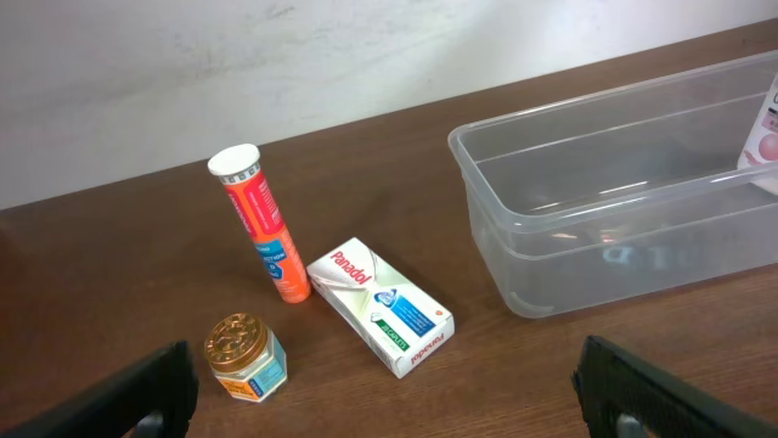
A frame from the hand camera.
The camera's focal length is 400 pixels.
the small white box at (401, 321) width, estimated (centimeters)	5
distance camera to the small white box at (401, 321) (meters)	0.27
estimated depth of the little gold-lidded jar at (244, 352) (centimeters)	24
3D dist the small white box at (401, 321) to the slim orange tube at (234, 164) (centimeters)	15
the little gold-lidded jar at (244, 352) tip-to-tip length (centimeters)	6
